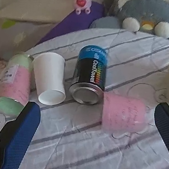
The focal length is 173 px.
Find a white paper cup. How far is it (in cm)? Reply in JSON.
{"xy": [48, 78], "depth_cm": 30.6}
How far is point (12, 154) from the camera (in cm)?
7.1
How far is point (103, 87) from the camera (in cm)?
30.2
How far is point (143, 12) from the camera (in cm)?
86.7
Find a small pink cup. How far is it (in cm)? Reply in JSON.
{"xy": [123, 114], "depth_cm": 23.9}
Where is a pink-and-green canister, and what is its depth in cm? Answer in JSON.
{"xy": [14, 84], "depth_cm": 29.0}
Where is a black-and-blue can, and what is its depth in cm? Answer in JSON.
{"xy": [89, 76], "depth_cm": 29.6}
